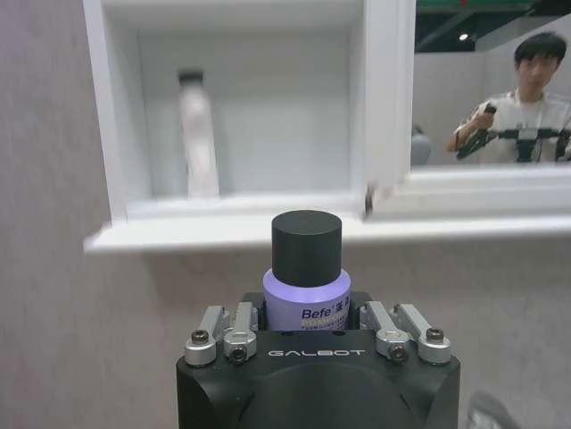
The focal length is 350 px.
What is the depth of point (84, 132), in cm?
46.1
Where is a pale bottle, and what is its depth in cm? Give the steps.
Location: (198, 134)
Edges: (182, 135), (212, 132)
Size in pixels = √((212 - 182)² + (135 - 132)²) = 30 px
Real size ≈ 3.5 cm
Depth = focal length × real size / size in pixels = 350 × 3.5 / 30 = 40.8 cm
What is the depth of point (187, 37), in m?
0.439
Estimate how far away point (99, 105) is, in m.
0.362
